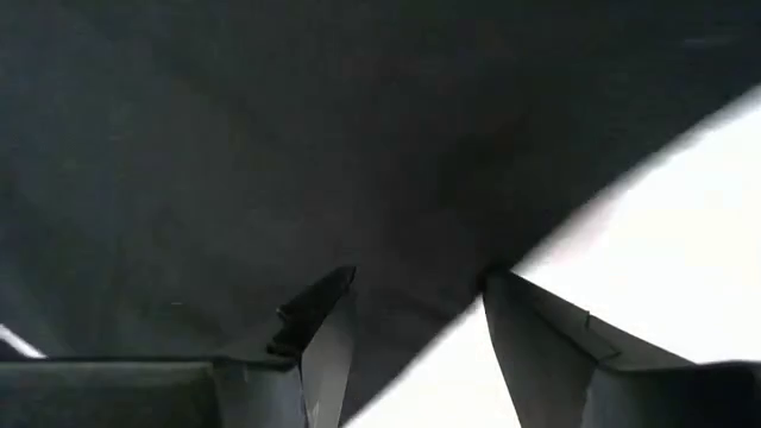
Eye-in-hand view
Operator: to reach the black cloth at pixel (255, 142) the gripper should move how much each direction in its frame
In m, please.
Robot: left: 0.050 m / up: 0.036 m / forward: 0.022 m
